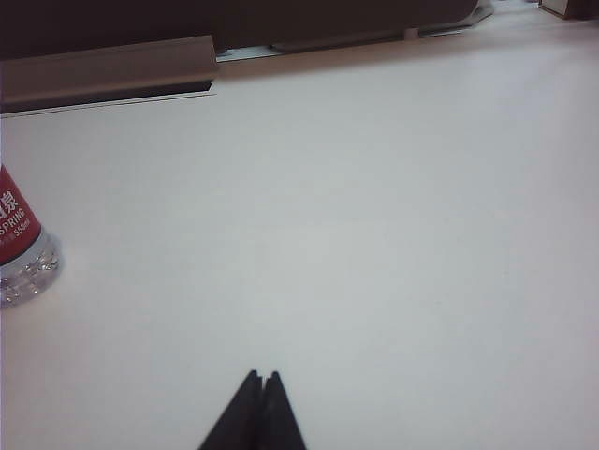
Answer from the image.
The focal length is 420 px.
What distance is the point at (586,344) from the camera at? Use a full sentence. The distance between the lens and the point at (586,344) is 226 mm.
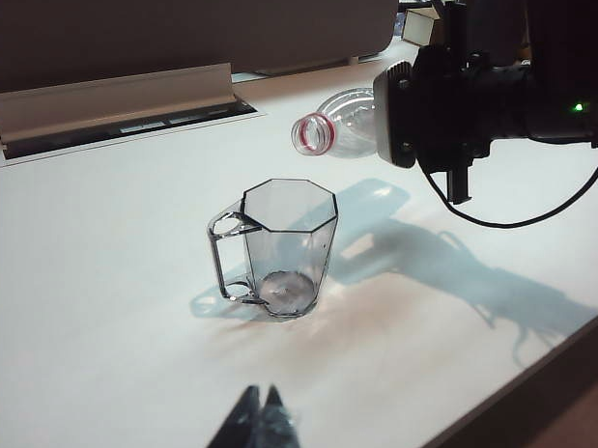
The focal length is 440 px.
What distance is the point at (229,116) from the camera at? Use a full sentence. The distance between the lens and the point at (229,116) is 731 mm.
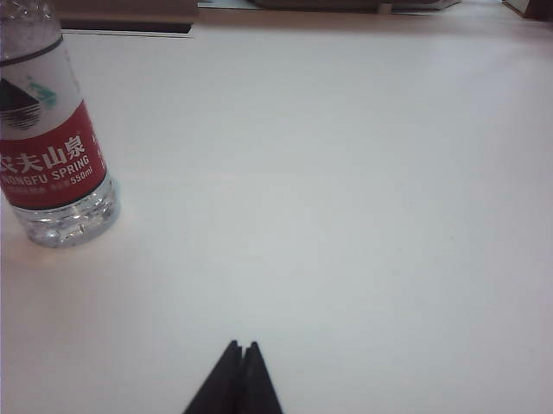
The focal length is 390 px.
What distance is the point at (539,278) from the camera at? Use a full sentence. The distance between the lens and the point at (539,278) is 256 mm.
